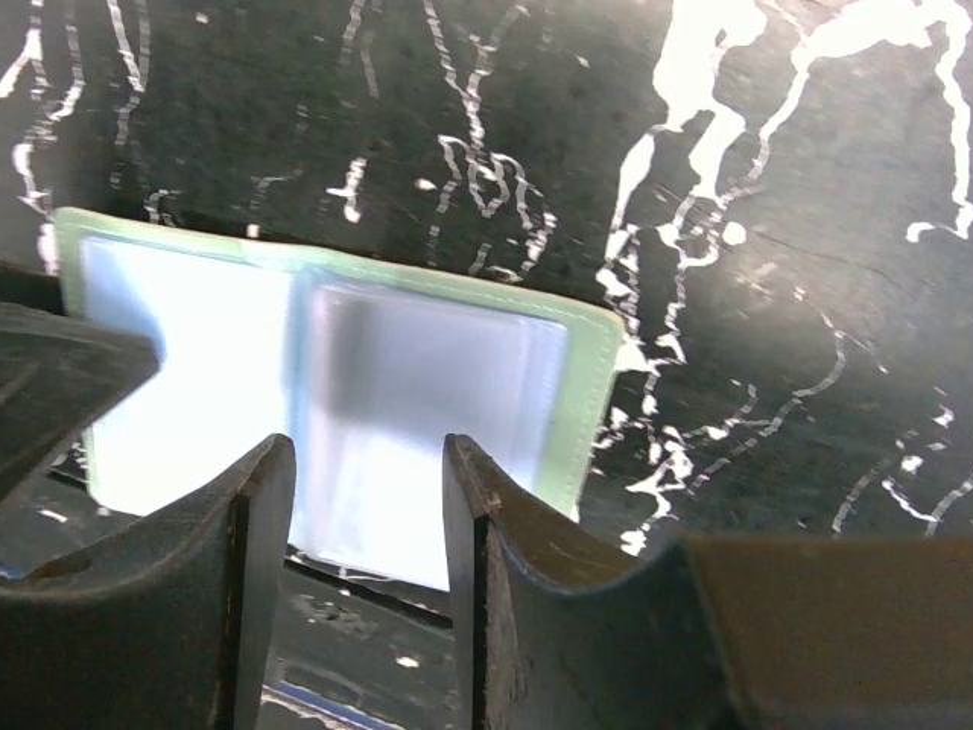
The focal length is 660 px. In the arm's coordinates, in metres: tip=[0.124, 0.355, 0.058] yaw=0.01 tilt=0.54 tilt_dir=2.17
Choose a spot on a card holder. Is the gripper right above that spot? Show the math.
Card holder: at (362, 356)
Spot straight below the gripper: (408, 386)
Offset right in the image ≈ -0.013 m
Offset up in the image ≈ 0.008 m
Image right, in the arm's axes = (cos(yaw), sin(yaw)) = (cos(0.01), sin(0.01)) = (1.000, 0.010)
Image up, in the arm's axes = (-sin(yaw), cos(yaw)) = (-0.010, 1.000)
Move = offset right × image right + offset up × image up = -0.013 × (1.000, 0.010) + 0.008 × (-0.010, 1.000) = (-0.013, 0.008) m
New position = tip + move = (0.124, 0.355) + (-0.013, 0.008) = (0.111, 0.363) m
Distance to move = √((-0.013)² + 0.008²) = 0.015 m
Lined up (within 0.02 m)? 0.015 < 0.02, so yes
